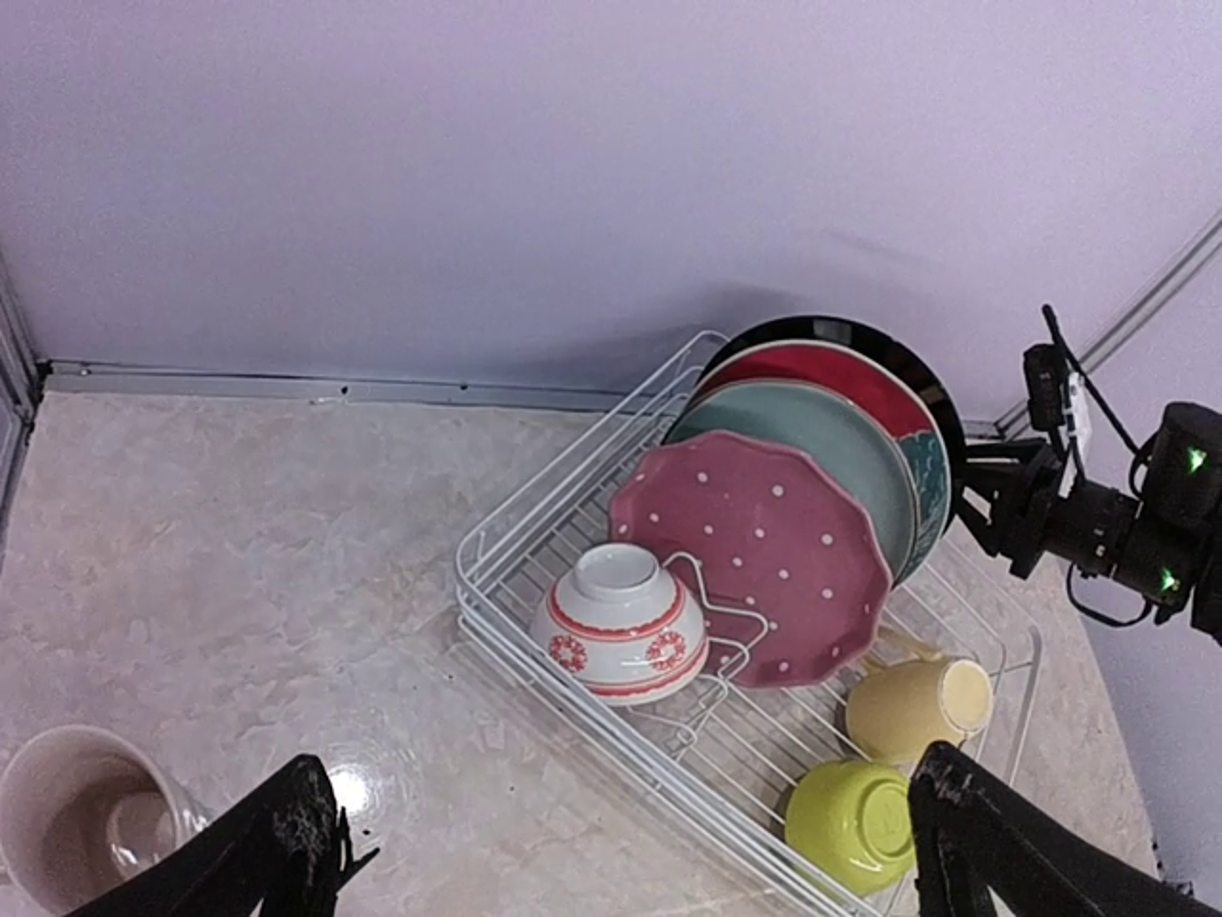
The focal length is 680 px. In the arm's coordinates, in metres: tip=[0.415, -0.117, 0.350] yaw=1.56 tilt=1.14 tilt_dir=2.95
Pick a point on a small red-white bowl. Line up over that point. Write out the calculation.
Small red-white bowl: pixel (615, 621)
Where the gripper would land: (413, 863)
Gap right in the image ≈ 0.089 m
Gap up in the image ≈ 0.134 m
Image right, in the arm's axes = (cos(yaw), sin(yaw)) = (cos(1.56), sin(1.56)) = (0.011, 1.000)
Image up, in the arm's axes = (-sin(yaw), cos(yaw)) = (-1.000, 0.011)
Move = gap right · image right + gap up · image up = 0.089 · (0.011, 1.000) + 0.134 · (-1.000, 0.011) = (-0.133, 0.090) m
Target = tip + move = (0.415, -0.117) + (-0.133, 0.090) = (0.282, -0.027) m
Length of the move = √((-0.133)² + 0.090²) = 0.161 m
Already lined up (within 0.02 m)? 0.161 ≥ 0.02, so no
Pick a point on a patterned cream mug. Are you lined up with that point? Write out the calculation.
Patterned cream mug: pixel (77, 822)
Where the gripper would land: (413, 863)
Gap right in the image ≈ -0.199 m
Gap up in the image ≈ -0.020 m, after correcting for the viewing angle (in raw pixels, the point is above the landing spot)
Image right, in the arm's axes = (cos(yaw), sin(yaw)) = (cos(1.56), sin(1.56)) = (0.011, 1.000)
Image up, in the arm's axes = (-sin(yaw), cos(yaw)) = (-1.000, 0.011)
Move = gap right · image right + gap up · image up = -0.199 · (0.011, 1.000) + (-0.020) · (-1.000, 0.011) = (0.018, -0.199) m
Target = tip + move = (0.415, -0.117) + (0.018, -0.199) = (0.433, -0.316) m
Length of the move = √(0.018² + (-0.199)²) = 0.200 m
Lined up (within 0.02 m)? 0.200 ≥ 0.02, so no
